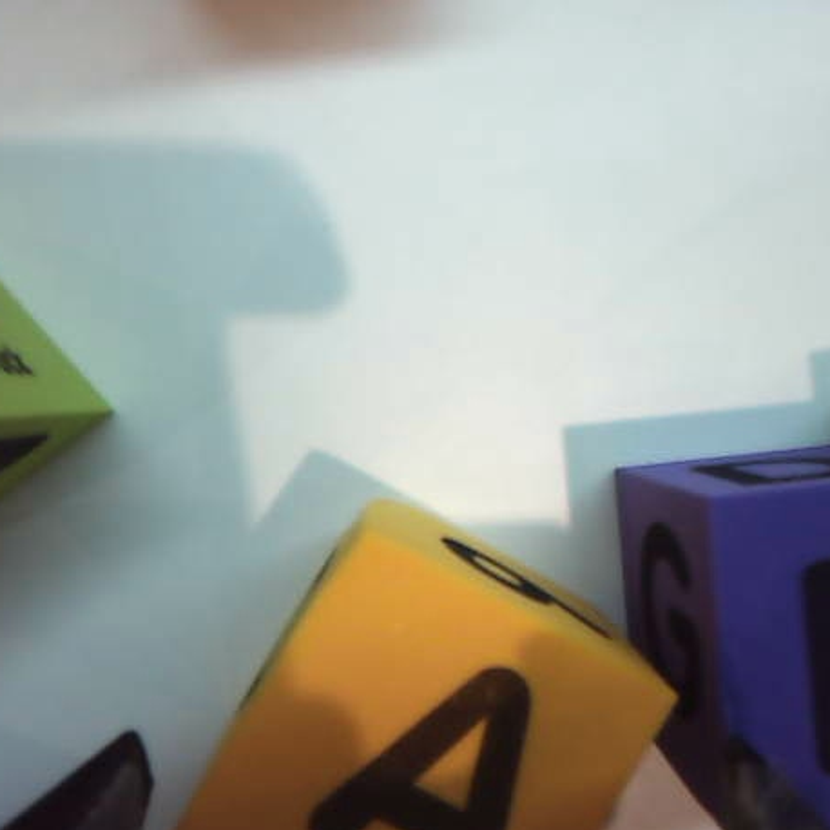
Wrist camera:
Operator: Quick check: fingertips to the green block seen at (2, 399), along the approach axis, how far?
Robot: The green block seen at (2, 399) is 0.033 m ahead.
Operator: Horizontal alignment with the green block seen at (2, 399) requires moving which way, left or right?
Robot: That's left.
